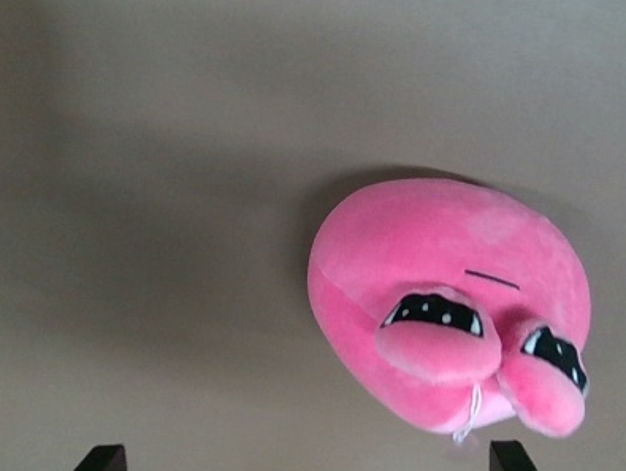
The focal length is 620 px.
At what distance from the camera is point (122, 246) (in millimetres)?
501

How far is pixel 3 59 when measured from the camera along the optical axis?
0.459m

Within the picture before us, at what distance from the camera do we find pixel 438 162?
1.438ft

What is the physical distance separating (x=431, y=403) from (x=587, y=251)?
184mm

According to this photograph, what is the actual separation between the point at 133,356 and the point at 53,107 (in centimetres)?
21.5

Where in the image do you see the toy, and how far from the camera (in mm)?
[447, 306], 316 mm

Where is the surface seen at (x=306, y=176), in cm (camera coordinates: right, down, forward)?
(-0.4, -4.4, 45.7)

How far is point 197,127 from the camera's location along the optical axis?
0.456 meters

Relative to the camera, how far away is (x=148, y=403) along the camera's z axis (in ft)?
1.815

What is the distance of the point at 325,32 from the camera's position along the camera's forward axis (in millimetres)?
418

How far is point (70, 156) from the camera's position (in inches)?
18.87

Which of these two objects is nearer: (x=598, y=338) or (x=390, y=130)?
(x=390, y=130)

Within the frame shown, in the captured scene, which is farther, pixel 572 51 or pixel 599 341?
pixel 599 341

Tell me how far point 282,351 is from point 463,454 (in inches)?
7.15

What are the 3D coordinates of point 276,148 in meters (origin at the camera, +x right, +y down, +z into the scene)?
(-0.026, -0.064, 0.453)

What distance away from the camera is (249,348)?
518 millimetres

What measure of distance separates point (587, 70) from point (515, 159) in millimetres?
75

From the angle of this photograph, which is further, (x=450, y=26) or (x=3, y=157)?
(x=3, y=157)
